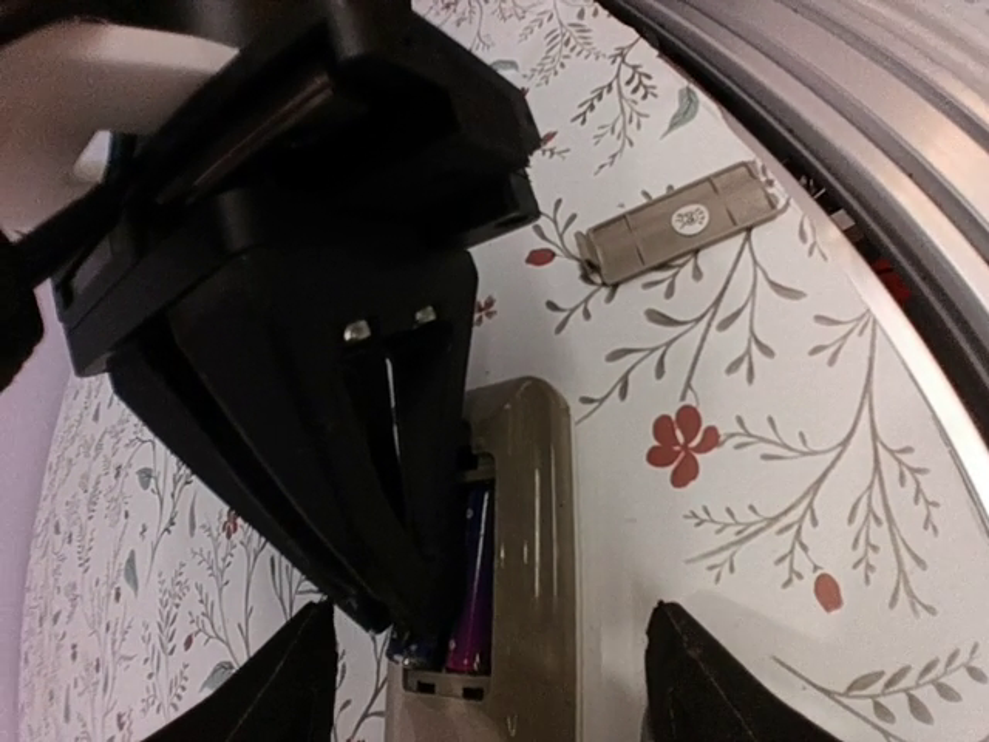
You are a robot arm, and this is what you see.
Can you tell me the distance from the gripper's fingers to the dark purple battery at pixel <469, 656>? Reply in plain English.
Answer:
From the fingertips, the distance to the dark purple battery at pixel <469, 656> comes to 12mm.
